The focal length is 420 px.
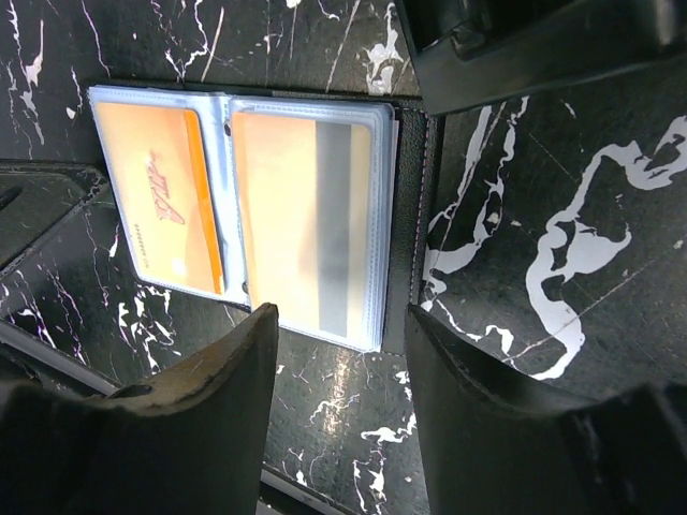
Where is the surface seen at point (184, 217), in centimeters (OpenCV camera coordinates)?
(-7.4, -2.0, 18.9)

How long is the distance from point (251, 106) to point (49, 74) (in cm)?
12.3

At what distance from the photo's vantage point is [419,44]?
0.093 metres

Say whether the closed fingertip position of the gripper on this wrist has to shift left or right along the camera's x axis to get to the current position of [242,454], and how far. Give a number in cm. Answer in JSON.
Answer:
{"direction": "left", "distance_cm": 2.2}

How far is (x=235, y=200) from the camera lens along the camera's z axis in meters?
0.173

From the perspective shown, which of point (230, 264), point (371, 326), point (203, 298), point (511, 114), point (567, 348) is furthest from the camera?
point (203, 298)

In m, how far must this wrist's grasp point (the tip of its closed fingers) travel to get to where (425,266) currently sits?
0.036

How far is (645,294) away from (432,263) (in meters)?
0.067

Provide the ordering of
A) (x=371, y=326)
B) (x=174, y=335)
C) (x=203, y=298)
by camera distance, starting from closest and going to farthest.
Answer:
1. (x=371, y=326)
2. (x=203, y=298)
3. (x=174, y=335)

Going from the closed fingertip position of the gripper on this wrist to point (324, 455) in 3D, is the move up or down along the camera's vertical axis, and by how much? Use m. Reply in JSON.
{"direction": "down", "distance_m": 0.090}

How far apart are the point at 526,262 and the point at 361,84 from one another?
8.0cm

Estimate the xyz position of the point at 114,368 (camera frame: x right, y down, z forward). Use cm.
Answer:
(-16.9, 7.7, 30.1)

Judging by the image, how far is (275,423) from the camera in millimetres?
244

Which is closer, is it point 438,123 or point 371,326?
point 438,123

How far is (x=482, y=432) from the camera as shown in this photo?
0.219 ft

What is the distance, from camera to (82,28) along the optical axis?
17.7 cm

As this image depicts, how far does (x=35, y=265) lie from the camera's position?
0.284 meters

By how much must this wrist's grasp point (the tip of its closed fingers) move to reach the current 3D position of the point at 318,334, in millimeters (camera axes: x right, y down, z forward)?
(-11, 12, 33)

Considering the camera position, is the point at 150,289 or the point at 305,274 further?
the point at 150,289

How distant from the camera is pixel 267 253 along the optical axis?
0.176m

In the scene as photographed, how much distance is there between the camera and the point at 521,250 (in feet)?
0.456

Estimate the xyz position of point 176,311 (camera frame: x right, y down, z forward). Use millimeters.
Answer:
(-97, 28, 237)

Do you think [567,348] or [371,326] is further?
[371,326]

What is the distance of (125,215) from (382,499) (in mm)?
203

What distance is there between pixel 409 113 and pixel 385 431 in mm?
150

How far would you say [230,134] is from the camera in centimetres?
16.0

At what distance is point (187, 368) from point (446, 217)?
0.096 m
